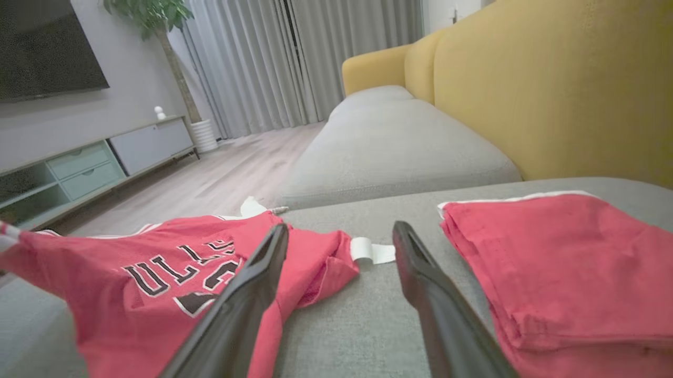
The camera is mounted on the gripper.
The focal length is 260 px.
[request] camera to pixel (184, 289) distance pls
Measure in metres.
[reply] 0.25
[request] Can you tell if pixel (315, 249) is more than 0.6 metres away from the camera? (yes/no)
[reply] No.
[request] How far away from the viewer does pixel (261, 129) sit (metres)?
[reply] 3.69
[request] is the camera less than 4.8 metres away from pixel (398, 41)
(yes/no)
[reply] Yes.
